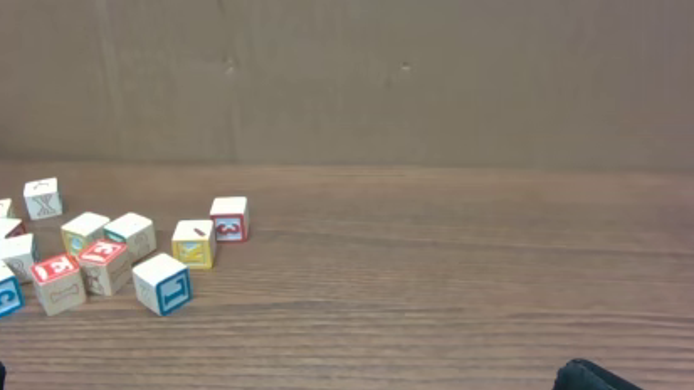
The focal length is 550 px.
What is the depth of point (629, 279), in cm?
41.5
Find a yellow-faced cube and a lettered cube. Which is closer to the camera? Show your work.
Yellow-faced cube: at (194, 231), depth ≈ 45.0 cm
Lettered cube: at (56, 273), depth ≈ 40.4 cm
Depths: 40.4 < 45.0
Answer: lettered cube
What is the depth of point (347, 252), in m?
0.466
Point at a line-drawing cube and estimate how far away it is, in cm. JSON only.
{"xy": [41, 189], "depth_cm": 54.1}
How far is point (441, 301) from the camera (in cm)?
40.1
